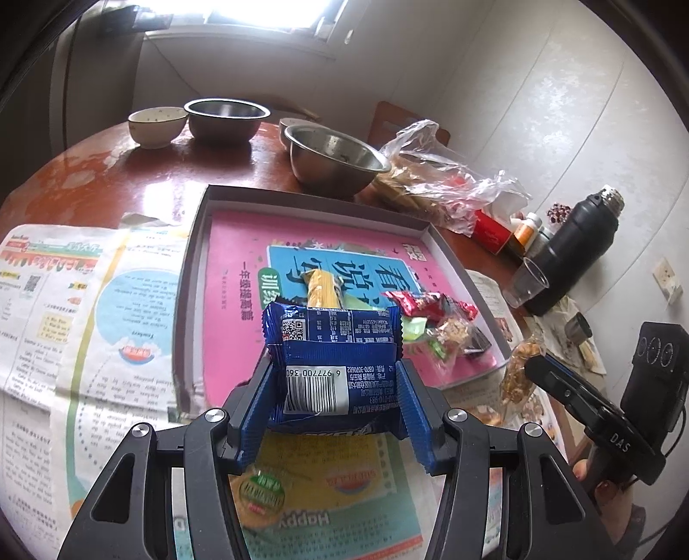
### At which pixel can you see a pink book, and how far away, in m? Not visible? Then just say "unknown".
(232, 301), 0.20 m

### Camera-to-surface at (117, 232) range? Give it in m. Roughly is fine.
0.20

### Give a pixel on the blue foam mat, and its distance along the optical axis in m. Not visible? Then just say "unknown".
unknown

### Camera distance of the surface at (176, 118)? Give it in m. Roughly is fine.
0.33

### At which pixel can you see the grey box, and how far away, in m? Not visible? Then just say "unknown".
(196, 241), 0.20 m

